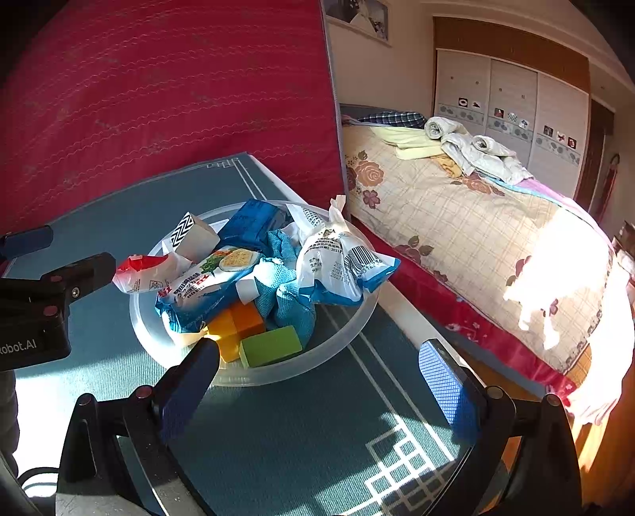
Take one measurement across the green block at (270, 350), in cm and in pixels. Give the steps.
Real size: about 1.8 cm
Opposite edges: (265, 331), (274, 363)
Size in the image = sqrt((274 - 265)^2 + (363 - 331)^2) = 33 px
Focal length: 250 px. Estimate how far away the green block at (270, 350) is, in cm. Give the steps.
Depth = focal length * real size / size in the image = 250 * 1.8 / 33 = 13.6 cm
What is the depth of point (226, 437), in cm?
12.7
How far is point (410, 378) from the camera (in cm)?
16.6
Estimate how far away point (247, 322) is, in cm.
16.1
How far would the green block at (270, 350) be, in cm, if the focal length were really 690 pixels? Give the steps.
Depth = focal length * real size / size in the image = 690 * 1.8 / 33 = 37.6 cm
